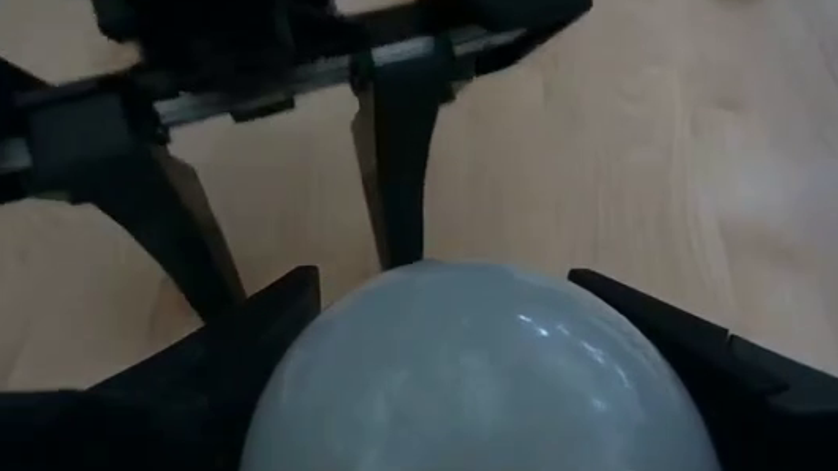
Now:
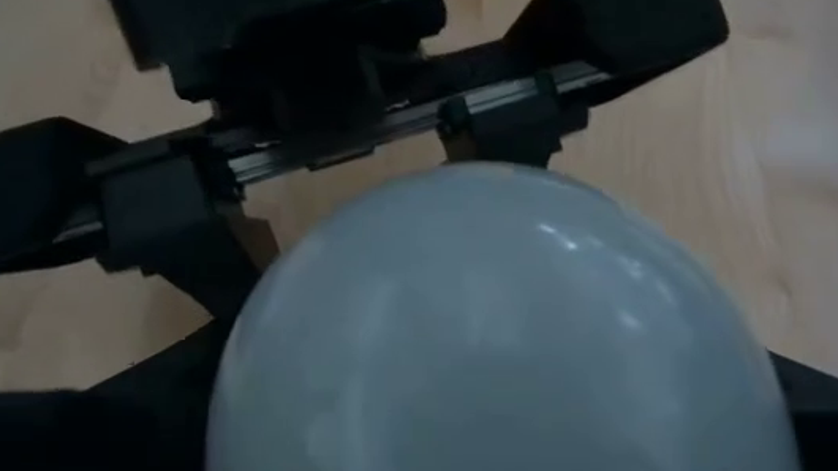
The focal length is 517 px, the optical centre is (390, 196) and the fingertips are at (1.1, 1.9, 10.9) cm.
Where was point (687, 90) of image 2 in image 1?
[657, 152]
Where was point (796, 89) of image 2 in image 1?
[754, 155]
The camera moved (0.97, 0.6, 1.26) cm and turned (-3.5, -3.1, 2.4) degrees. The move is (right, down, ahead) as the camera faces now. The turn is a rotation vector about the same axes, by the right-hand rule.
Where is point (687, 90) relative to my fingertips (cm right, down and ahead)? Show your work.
In image 1: (657, 152)
Lens distortion: small
With the camera's turn undone = (657, 152) rotated by (3.5, 3.1, -2.4) degrees = (693, 106)
Shift in y = 106 - 90 = 16 px
Pixels from centre = 106 - 196 = -90 px
Depth = (focal length * move down - pixels from centre * move ahead) / shift = (517 * 0.6 - (-90) * 1.26) / 16 = (310.2 - (-113.4)) / 16 = 423.6 / 16 = 26.5 cm
Right of the camera ≈ 15.4 cm
Down from the camera ≈ -5.5 cm
Offset = (right, down, depth) - fingertips = (15.4, -5.5, 26.5) - (1.1, 1.9, 10.9) = (14.3, -7.4, 15.6) cm
Between the fingers? no
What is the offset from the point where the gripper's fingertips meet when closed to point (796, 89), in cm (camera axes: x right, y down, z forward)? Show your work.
In image 1: (754, 155)
Lens distortion: small, but the shift is too small to rely on once the turn is undone
Estimated depth ≈ 26.3 cm
Right of the camera ≈ 20.9 cm
Down from the camera ≈ -5.6 cm
Offset = (right, down, depth) - fingertips = (20.9, -5.6, 26.3) - (1.1, 1.9, 10.9) = (19.8, -7.5, 15.4) cm
Between the fingers? no
